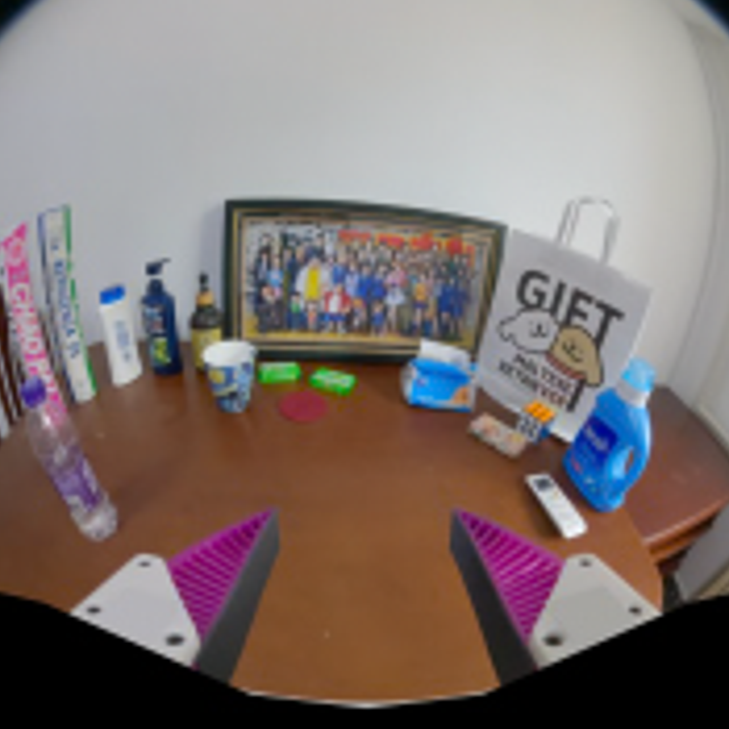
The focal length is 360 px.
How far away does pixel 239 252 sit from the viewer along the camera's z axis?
0.69 metres

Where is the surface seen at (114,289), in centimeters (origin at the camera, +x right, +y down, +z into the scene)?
(-48.1, -14.9, 56.8)

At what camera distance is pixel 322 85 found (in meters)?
0.60

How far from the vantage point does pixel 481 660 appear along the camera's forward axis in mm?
277

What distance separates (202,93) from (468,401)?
34.53 inches

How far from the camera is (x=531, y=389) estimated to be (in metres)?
0.66

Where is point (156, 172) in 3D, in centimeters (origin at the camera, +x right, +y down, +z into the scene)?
(-46.8, -43.6, 63.2)

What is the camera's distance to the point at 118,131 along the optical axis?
0.55 m

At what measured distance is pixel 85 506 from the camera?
0.31 m

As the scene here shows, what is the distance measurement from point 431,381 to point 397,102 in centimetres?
60.5

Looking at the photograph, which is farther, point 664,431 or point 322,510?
point 664,431

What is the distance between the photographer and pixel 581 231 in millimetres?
798

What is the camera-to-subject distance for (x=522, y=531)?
444 mm

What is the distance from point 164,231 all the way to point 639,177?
1.30 m

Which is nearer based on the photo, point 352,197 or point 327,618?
point 327,618

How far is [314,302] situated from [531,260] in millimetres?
444

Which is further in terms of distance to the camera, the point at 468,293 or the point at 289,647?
the point at 468,293

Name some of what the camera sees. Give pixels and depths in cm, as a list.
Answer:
- wooden table (339, 497): 48.0 cm
